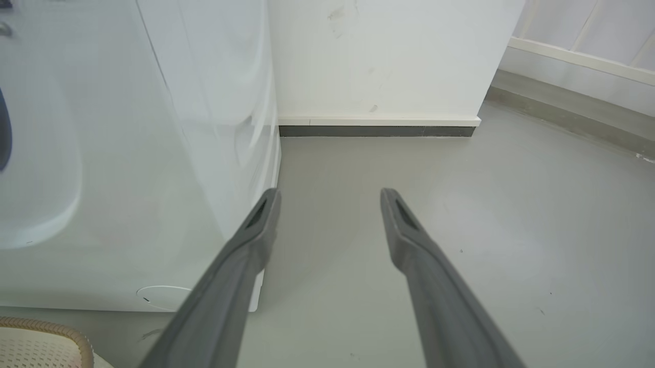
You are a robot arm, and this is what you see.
Give the pixel coordinates of a white wall.

(389, 51)

Which sits further from the lens, the point at (379, 52) or the point at (518, 51)? Tell me briefly.

My answer is the point at (518, 51).

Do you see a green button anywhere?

No

Less than 20 inches between the lens and the dark skirting strip at (378, 131)?

No

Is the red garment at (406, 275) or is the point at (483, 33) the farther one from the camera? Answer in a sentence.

I'd need a view that shows the red garment, and this one doesn't.

What distance separates the point at (199, 65) from the point at (237, 216) (inches)? No need to be exact. Tell me briefly.

I get 7 inches.

